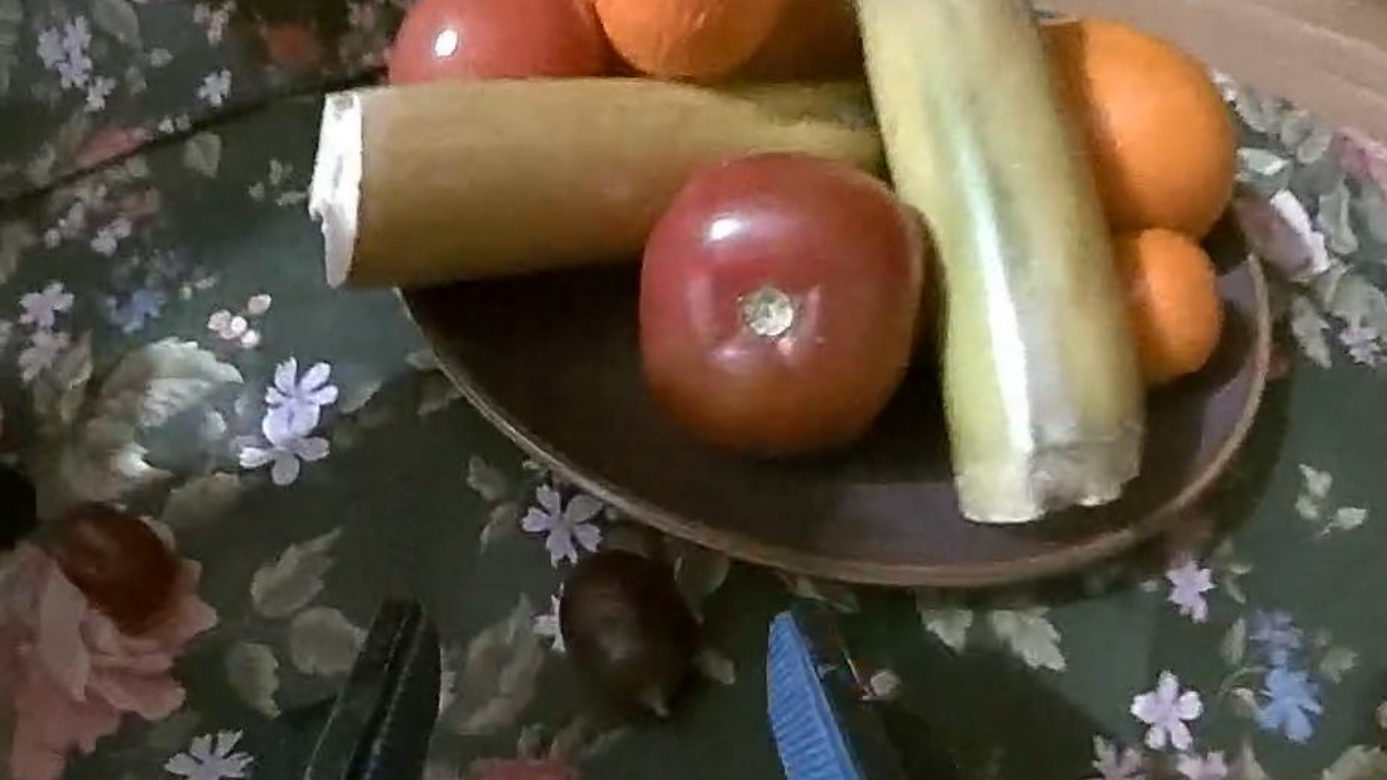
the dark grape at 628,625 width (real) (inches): 1
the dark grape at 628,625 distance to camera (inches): 5
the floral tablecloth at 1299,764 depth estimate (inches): 5
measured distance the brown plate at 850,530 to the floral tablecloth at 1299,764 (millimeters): 100
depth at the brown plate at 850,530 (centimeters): 14
